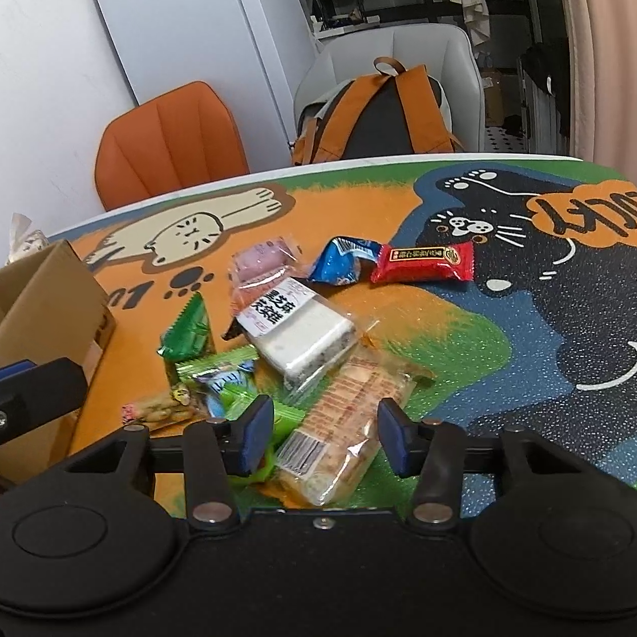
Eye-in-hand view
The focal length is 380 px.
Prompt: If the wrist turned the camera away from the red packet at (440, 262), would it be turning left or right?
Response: left

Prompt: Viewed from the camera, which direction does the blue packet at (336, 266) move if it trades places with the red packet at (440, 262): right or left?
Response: right

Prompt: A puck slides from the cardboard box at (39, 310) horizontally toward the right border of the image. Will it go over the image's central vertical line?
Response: yes

